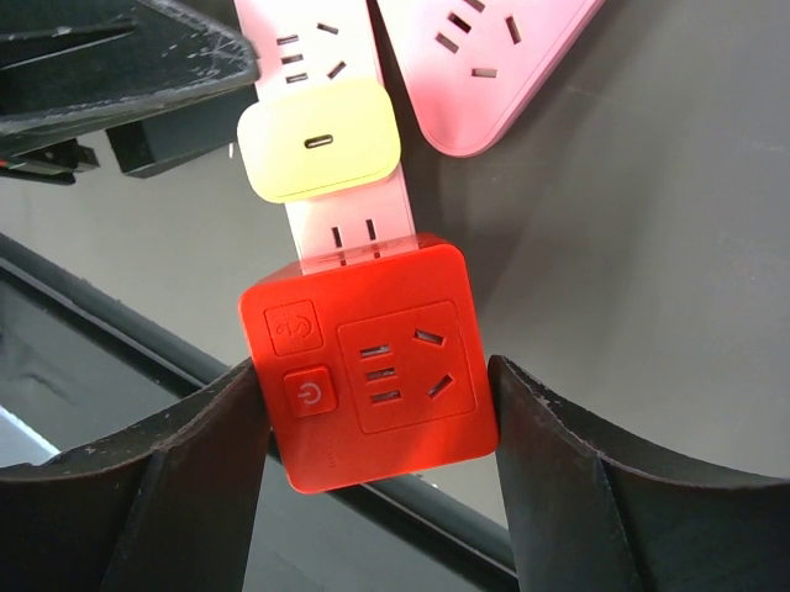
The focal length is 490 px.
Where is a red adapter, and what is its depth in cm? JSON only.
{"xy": [365, 345], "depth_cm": 12.2}
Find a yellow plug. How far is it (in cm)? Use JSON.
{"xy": [325, 138], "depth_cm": 13.6}
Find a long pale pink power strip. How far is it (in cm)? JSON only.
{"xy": [475, 58], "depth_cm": 14.2}
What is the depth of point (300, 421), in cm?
12.5
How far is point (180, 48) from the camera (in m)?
0.141
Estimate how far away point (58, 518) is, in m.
0.050
